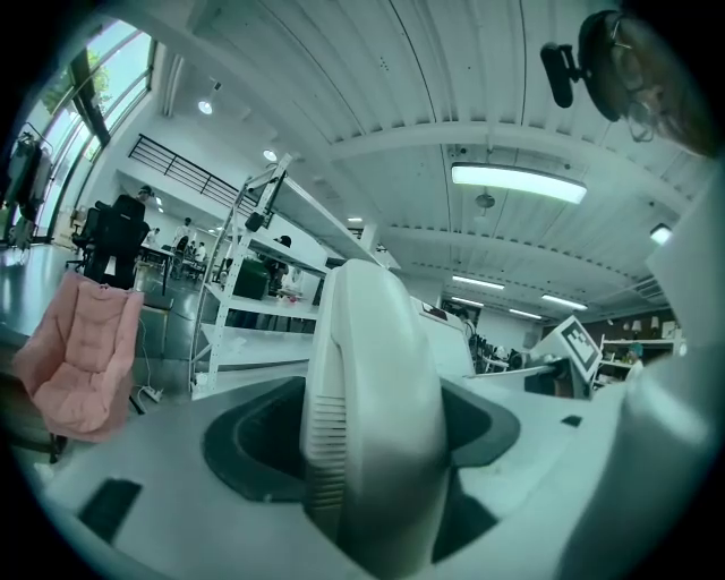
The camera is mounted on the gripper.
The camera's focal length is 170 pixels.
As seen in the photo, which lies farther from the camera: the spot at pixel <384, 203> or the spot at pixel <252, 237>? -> The spot at pixel <384, 203>.
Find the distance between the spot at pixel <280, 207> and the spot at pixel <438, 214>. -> 7.3 ft.
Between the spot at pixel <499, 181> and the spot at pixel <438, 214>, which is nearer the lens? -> The spot at pixel <499, 181>.
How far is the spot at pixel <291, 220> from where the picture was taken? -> 5.5 ft.
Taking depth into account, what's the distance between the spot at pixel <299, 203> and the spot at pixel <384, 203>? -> 5.9 ft.
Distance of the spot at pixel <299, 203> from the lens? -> 4.0 ft.
